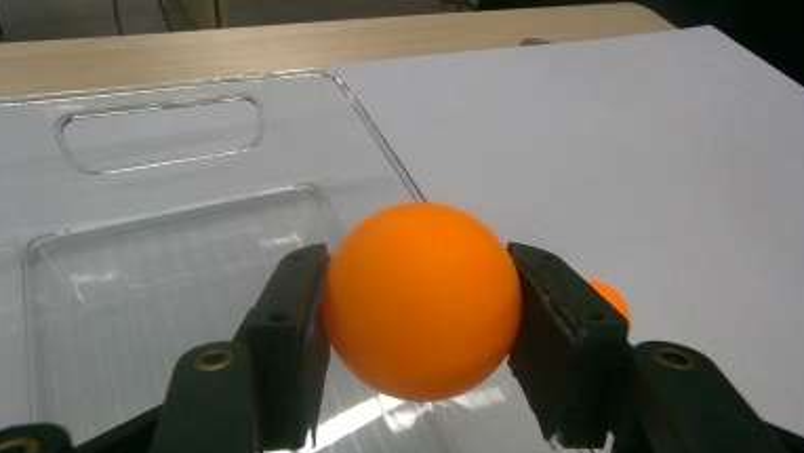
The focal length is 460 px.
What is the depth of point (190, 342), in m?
0.21
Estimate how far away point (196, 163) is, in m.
0.27
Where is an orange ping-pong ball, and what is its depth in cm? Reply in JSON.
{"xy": [424, 289], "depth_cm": 7.0}
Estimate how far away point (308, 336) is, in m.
0.07
